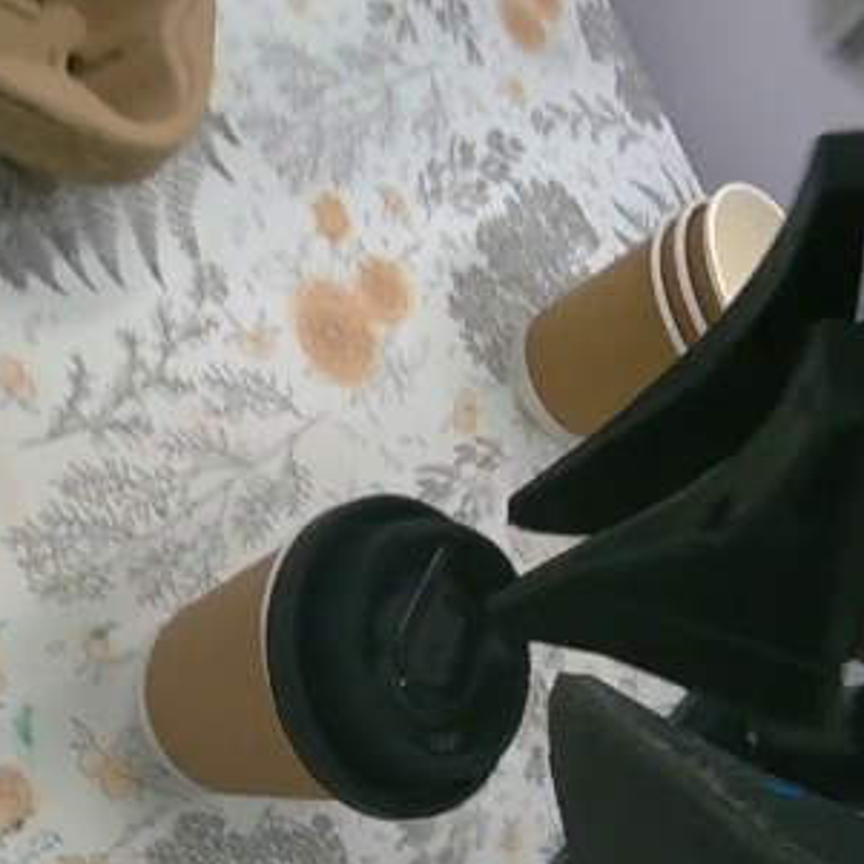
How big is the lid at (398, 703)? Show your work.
Real size ~ 8.5 cm
Edges: (398, 498), (398, 816)
Size in pixels = 816 - 498 = 318 px
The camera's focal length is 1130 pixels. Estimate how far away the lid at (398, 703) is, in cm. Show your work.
Distance from the camera = focal length * real size / size in pixels = 1130 * 8.5 / 318 = 30.2 cm
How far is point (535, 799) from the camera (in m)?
0.470
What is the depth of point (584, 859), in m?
0.130
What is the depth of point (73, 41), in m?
0.388
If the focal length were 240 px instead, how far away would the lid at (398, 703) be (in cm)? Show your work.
Distance from the camera = focal length * real size / size in pixels = 240 * 8.5 / 318 = 6.4 cm
